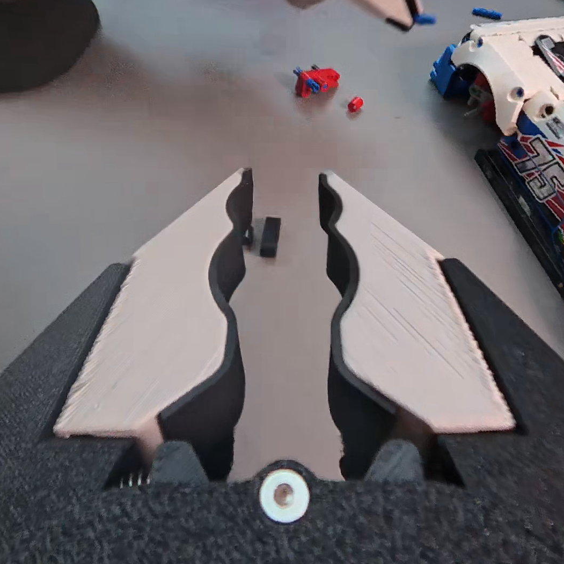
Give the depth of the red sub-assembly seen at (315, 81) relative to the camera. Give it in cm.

26.7 cm from the camera.

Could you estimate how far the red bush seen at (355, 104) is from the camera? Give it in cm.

Looks like 26.5 cm.

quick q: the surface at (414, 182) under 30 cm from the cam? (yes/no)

Yes

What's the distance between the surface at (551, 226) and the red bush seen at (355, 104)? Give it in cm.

The distance is about 13.4 cm.

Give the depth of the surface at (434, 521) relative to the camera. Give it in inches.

I'd estimate 2.1 in.

